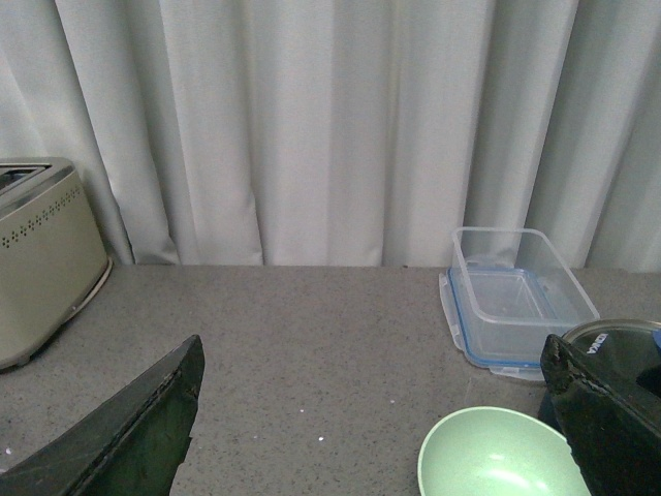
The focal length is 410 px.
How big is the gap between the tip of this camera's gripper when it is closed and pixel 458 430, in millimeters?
296

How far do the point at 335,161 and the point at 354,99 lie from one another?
0.08 meters

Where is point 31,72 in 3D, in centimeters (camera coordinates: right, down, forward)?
(-36.7, -22.1, 49.9)

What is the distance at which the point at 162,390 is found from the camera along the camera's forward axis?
7.9 cm

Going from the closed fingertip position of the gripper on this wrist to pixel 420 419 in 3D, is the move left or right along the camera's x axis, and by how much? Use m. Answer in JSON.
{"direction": "right", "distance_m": 0.081}

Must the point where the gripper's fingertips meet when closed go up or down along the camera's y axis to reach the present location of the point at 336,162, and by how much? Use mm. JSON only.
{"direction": "up", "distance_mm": 144}

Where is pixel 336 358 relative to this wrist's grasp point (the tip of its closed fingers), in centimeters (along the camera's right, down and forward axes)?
(-0.2, 9.9, 37.4)

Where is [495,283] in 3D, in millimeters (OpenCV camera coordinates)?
(242, 45, 604)

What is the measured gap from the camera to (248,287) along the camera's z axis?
1.951ft

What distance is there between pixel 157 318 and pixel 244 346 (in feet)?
0.45

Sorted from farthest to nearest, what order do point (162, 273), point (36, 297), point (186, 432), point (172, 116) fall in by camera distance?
1. point (162, 273)
2. point (172, 116)
3. point (36, 297)
4. point (186, 432)

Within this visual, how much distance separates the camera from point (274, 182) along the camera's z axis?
0.58 meters

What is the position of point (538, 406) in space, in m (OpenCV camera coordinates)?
(0.213, 0.158, 0.419)

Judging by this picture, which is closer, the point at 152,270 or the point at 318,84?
the point at 318,84

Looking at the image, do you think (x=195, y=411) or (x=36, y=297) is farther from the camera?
(x=36, y=297)

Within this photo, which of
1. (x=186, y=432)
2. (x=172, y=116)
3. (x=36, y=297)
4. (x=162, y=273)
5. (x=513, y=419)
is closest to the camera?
(x=186, y=432)

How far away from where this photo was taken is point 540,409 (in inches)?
15.89

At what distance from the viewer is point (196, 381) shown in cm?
9.6

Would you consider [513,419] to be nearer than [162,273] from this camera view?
Yes

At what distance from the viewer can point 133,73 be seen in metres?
0.51

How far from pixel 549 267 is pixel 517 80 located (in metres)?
0.25

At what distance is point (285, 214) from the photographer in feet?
1.97

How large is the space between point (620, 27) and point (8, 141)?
2.597 ft

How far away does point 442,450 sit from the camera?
0.34 metres

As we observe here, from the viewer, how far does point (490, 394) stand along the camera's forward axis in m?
0.43

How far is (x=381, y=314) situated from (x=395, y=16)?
0.36 metres

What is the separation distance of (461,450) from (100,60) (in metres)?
0.57
